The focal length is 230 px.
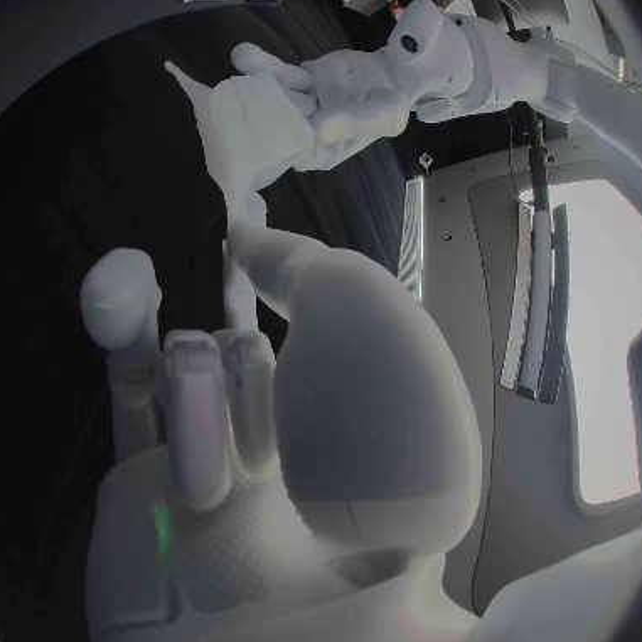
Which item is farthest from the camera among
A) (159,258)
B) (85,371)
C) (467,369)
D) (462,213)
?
(462,213)

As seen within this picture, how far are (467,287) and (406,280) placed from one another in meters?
0.48

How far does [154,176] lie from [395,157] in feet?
8.47

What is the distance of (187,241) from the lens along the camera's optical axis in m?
0.48

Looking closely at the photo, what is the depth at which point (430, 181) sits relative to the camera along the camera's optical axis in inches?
94.32

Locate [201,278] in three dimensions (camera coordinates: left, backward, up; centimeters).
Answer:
(30.1, -51.7, 8.5)

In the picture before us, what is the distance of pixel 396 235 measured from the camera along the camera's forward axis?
1.92m

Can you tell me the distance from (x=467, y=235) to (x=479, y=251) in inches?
8.28

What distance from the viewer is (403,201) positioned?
91.15 inches

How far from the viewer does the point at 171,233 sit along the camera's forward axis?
0.45 meters

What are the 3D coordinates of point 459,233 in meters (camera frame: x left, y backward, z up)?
(-1.257, -1.808, 0.604)

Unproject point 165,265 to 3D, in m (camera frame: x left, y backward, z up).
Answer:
(0.356, -0.439, 0.103)

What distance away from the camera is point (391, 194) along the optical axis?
1.95 m

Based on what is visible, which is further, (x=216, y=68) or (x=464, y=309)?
(x=464, y=309)

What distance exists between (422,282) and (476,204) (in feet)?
3.02

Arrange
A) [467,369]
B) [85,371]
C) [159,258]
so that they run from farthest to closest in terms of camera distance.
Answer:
[467,369]
[159,258]
[85,371]

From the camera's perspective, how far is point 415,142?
233.0 centimetres

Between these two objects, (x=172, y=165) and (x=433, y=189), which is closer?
(x=172, y=165)

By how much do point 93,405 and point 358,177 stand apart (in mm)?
1535

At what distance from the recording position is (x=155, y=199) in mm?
411

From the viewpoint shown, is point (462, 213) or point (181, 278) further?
point (462, 213)

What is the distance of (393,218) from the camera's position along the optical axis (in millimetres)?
1889

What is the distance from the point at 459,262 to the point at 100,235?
2.11 m
